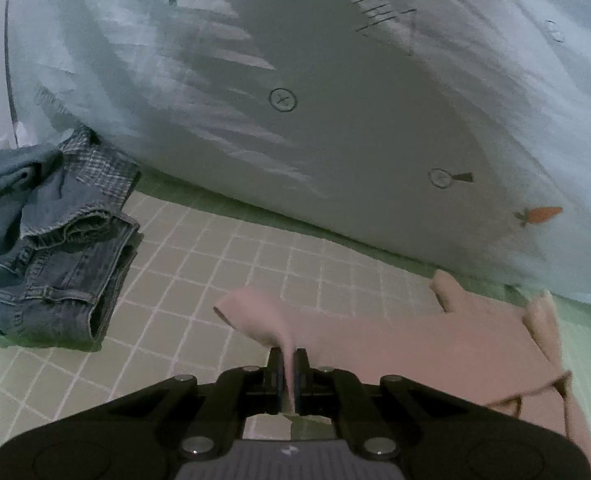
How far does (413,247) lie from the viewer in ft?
1.282

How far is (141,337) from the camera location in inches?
9.23

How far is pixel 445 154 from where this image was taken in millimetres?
289

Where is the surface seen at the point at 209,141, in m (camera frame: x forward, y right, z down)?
(0.349, -0.102, -0.122)

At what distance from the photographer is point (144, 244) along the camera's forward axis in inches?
13.15

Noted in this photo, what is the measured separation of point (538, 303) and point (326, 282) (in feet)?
1.024

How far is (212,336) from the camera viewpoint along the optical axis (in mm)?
252

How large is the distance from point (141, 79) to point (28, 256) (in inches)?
9.48

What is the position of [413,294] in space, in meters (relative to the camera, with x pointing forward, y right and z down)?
(0.353, 0.145, 0.064)

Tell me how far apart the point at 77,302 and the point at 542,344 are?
1.759ft

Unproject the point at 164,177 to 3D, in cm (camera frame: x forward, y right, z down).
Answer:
(44.7, -20.4, -10.3)

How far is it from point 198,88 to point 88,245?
0.210 metres

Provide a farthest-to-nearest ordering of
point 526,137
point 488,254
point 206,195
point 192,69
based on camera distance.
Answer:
point 206,195 → point 488,254 → point 192,69 → point 526,137

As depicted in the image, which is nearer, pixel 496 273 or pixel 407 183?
pixel 407 183

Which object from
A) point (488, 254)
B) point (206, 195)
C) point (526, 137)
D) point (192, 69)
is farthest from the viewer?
point (206, 195)

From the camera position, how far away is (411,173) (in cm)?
31.9

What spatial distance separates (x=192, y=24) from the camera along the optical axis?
0.853 ft

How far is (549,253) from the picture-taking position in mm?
333

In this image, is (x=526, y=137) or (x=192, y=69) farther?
(x=192, y=69)

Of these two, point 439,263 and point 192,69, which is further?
point 439,263

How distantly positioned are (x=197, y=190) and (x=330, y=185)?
21.3 centimetres

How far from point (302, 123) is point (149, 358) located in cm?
27.4

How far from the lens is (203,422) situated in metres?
0.060
